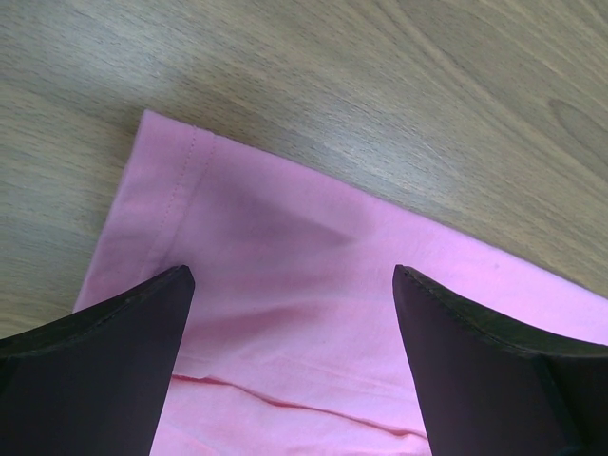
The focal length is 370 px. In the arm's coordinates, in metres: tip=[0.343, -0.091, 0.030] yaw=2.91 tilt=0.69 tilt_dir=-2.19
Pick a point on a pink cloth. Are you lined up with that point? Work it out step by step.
Pink cloth: at (292, 365)
Where the gripper would land if it went straight down: (282, 261)
Gap right in the picture ≈ 0.004 m
Gap up in the picture ≈ -0.057 m
Picture right, in the arm's axes = (cos(yaw), sin(yaw)) = (cos(2.91), sin(2.91)) = (-0.973, 0.230)
Picture up, in the arm's axes = (-sin(yaw), cos(yaw)) = (-0.230, -0.973)
Move = gap right × picture right + gap up × picture up = 0.004 × (-0.973, 0.230) + (-0.057) × (-0.230, -0.973) = (0.009, 0.056) m
Target = tip + move = (0.343, -0.091) + (0.009, 0.056) = (0.352, -0.035) m
Length of the move = √(0.009² + 0.056²) = 0.057 m
Lined up (within 0.02 m)? 0.057 ≥ 0.02, so no
